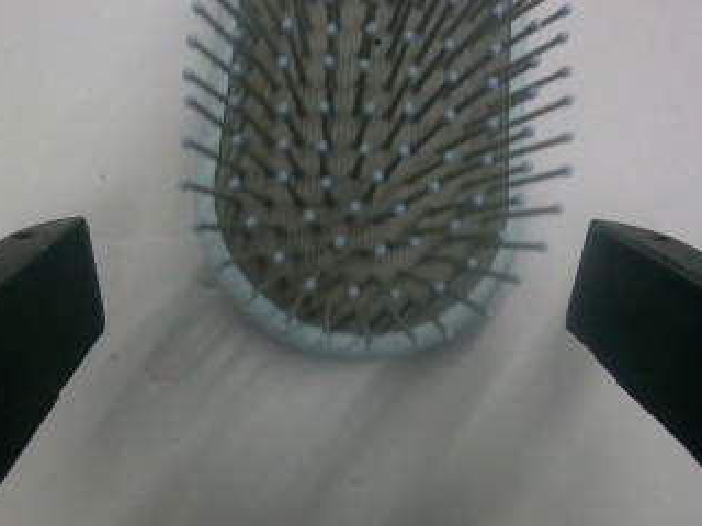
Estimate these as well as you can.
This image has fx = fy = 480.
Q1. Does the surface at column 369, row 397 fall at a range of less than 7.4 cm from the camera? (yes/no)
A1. no

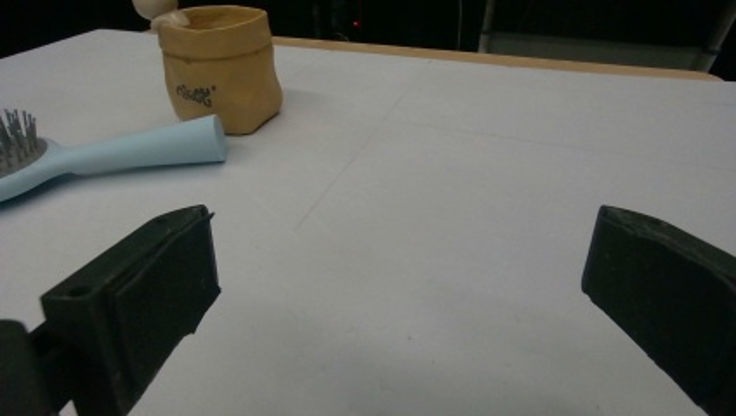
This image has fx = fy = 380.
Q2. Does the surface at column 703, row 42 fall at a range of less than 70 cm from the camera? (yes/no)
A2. no

